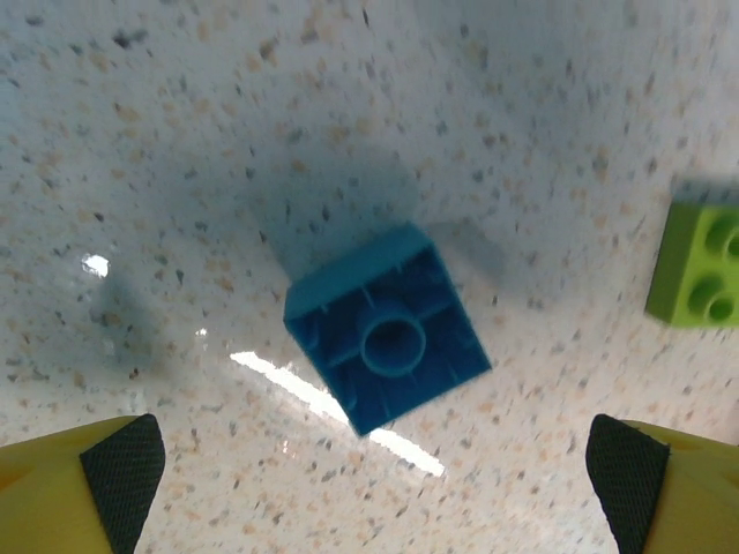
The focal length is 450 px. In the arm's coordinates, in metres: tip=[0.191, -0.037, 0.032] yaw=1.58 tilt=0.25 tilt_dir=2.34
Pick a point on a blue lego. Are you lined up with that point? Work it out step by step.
Blue lego: at (378, 320)
Where the gripper would land: (374, 436)
Gap right in the picture ≈ 0.001 m
Gap up in the picture ≈ 0.027 m
Picture right, in the arm's axes = (cos(yaw), sin(yaw)) = (cos(1.58), sin(1.58)) = (-0.009, 1.000)
Picture up, in the arm's axes = (-sin(yaw), cos(yaw)) = (-1.000, -0.009)
Move = gap right * picture right + gap up * picture up = 0.001 * (-0.009, 1.000) + 0.027 * (-1.000, -0.009) = (-0.027, 0.001) m
New position = tip + move = (0.191, -0.037) + (-0.027, 0.001) = (0.164, -0.036) m
Distance to move = sqrt((-0.027)^2 + 0.001^2) = 0.027 m
Lined up (within 0.02 m)? 0.027 >= 0.02, so no
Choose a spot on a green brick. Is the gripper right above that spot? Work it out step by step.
Green brick: at (694, 293)
Where the gripper would land: (374, 436)
Gap right in the picture ≈ 0.083 m
Gap up in the picture ≈ 0.023 m
Picture right, in the arm's axes = (cos(yaw), sin(yaw)) = (cos(1.58), sin(1.58)) = (-0.009, 1.000)
Picture up, in the arm's axes = (-sin(yaw), cos(yaw)) = (-1.000, -0.009)
Move = gap right * picture right + gap up * picture up = 0.083 * (-0.009, 1.000) + 0.023 * (-1.000, -0.009) = (-0.024, 0.083) m
New position = tip + move = (0.191, -0.037) + (-0.024, 0.083) = (0.167, 0.046) m
Distance to move = sqrt((-0.024)^2 + 0.083^2) = 0.086 m
Lined up (within 0.02 m)? 0.086 >= 0.02, so no
